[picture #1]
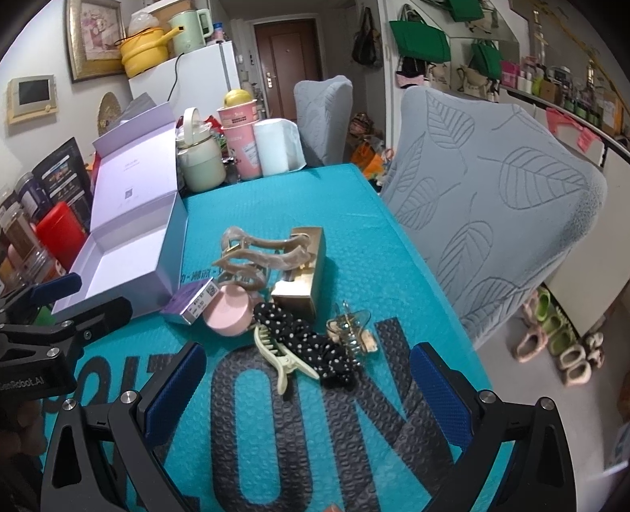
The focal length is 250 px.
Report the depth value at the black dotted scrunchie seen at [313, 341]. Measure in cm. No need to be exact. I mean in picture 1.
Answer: 19 cm
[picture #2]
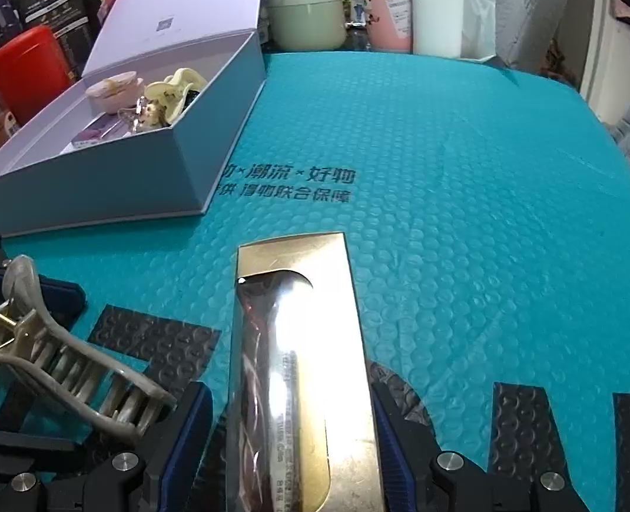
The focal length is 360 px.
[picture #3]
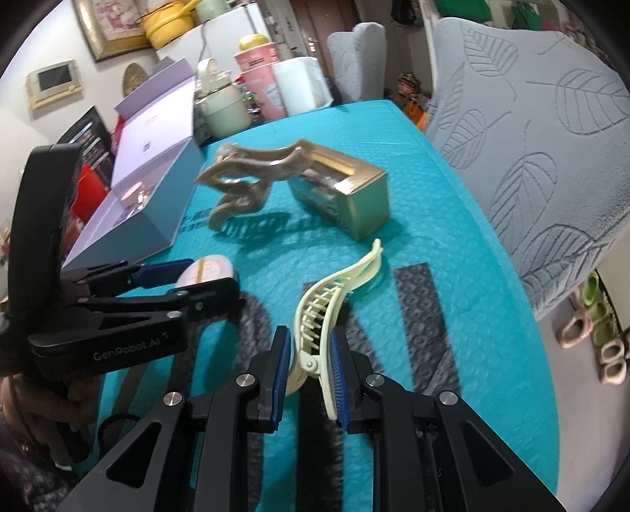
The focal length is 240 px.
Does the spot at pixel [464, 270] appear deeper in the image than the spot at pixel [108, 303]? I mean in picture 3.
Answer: yes
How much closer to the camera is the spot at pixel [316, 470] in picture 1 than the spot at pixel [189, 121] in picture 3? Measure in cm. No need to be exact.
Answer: 21 cm
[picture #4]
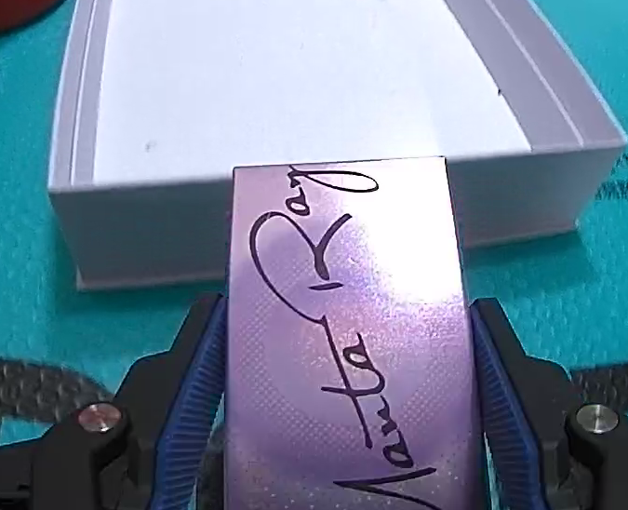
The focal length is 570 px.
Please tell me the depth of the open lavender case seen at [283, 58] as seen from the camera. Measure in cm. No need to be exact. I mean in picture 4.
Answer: 29 cm
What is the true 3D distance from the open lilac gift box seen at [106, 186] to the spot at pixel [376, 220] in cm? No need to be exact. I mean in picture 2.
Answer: 16 cm
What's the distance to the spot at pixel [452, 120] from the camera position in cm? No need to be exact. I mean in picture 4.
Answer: 28 cm
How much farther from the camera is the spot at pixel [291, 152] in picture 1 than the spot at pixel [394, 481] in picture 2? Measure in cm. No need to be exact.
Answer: 40 cm
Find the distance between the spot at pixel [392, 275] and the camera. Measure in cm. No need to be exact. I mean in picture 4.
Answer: 12 cm
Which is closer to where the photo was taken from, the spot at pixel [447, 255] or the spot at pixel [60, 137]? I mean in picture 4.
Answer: the spot at pixel [447, 255]
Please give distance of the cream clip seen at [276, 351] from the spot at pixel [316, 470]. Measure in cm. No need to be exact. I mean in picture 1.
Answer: 11 cm
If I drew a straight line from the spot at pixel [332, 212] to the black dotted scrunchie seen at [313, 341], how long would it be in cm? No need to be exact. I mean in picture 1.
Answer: 23 cm
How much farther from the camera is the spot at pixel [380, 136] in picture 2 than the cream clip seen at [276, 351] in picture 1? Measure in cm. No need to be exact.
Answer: 4 cm
